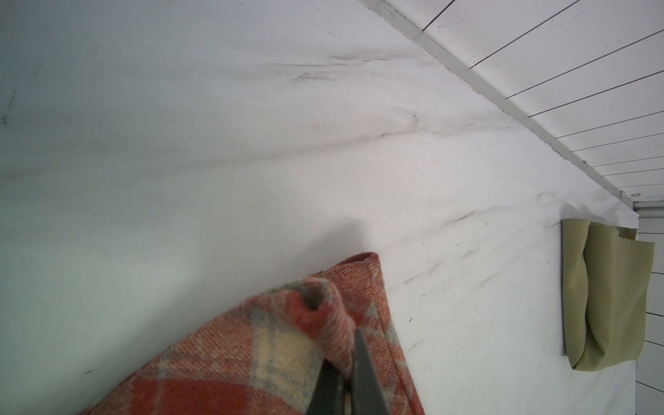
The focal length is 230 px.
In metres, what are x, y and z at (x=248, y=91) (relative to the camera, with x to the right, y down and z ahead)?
(-0.060, -0.070, 0.148)

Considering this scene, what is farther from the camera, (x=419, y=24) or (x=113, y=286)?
(x=419, y=24)

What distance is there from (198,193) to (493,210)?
0.28 m

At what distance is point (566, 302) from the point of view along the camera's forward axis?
0.31m

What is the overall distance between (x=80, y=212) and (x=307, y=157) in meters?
0.12

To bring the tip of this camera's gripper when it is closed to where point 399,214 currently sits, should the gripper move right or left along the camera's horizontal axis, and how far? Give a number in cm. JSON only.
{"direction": "right", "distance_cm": 4.8}

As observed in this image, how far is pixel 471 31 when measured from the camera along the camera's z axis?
23.4 cm

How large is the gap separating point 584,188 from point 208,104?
1.691ft

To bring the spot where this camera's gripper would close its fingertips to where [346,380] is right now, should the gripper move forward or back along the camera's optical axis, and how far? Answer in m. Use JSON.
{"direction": "back", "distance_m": 0.021}

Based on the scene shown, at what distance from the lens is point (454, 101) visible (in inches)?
9.25

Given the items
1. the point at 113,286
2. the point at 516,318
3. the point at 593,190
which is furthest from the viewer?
the point at 593,190

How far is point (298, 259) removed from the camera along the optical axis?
16.0cm

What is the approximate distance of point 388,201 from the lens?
0.19 meters

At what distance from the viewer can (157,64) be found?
0.420 feet

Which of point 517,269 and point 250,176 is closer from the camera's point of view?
point 250,176

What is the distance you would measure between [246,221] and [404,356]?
0.544ft

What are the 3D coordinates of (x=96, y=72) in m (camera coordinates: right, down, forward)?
(-0.124, -0.064, 0.117)

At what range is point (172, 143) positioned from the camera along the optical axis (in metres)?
0.13

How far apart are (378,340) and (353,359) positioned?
0.338 feet

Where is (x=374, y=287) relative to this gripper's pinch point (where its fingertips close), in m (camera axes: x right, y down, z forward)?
(0.023, 0.002, 0.074)

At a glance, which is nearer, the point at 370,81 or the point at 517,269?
the point at 370,81

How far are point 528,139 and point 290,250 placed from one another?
1.058 feet

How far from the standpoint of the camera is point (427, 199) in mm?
214

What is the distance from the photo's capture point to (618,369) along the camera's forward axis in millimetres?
406

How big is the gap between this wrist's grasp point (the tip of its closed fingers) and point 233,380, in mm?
85

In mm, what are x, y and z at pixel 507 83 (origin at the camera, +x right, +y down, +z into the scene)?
(192, -138, 274)

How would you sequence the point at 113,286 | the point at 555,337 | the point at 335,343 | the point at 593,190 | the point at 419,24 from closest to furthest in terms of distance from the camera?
the point at 335,343 < the point at 113,286 < the point at 419,24 < the point at 555,337 < the point at 593,190
